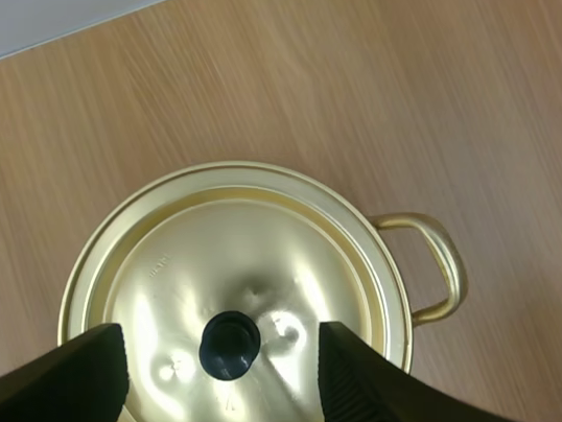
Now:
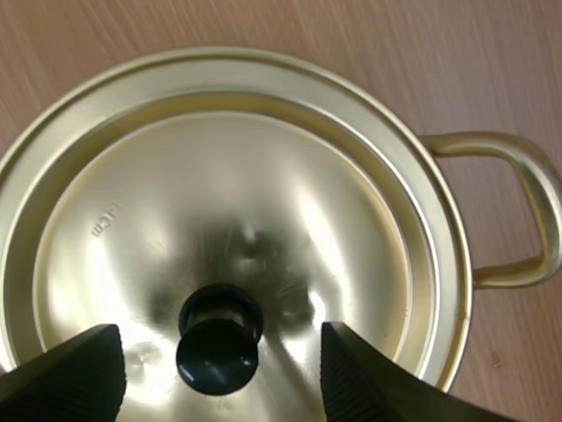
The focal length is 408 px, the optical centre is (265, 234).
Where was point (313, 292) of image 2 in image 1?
[297, 321]
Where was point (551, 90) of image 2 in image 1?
[484, 188]
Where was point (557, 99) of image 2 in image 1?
[490, 195]
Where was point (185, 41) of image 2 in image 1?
[217, 155]
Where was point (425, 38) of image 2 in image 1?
[387, 152]
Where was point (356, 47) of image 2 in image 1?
[337, 159]
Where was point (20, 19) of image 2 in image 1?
[108, 141]
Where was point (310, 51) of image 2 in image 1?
[304, 162]
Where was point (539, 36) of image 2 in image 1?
[470, 151]
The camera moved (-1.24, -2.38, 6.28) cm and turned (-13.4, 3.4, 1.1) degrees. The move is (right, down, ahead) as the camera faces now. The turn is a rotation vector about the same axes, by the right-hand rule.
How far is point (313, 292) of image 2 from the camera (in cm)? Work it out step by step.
Match in image 1: (297, 321)
Lens distortion: small
With the camera's turn undone = (297, 321) rotated by (13.4, -3.4, -1.1) degrees = (273, 224)
Disparity in y = 224 − 292 = -68 px
Pixels from centre = 224 − 234 = -10 px
Depth = (focal length × move down − pixels from centre × move ahead) / disparity = (408 × (-2.38) − (-10) × 6.28) / (-68) = (-971.04 − (-62.8)) / (-68) = -908.24 / (-68) = 13.4 cm
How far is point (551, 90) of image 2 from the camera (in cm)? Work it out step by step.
Match in image 1: (484, 188)
Lens distortion: small
With the camera's turn undone = (484, 188) rotated by (13.4, -3.4, -1.1) degrees = (463, 86)
Disparity in x = 463 − 551 = -88 px
Pixels from centre = 463 − 265 = 198 px
Depth = (focal length × move right − pixels from centre × move ahead) / disparity = (408 × (-1.24) − 198 × 6.28) / (-88) = (-505.92 − 1243.44) / (-88) = -1749.36 / (-88) = 19.9 cm
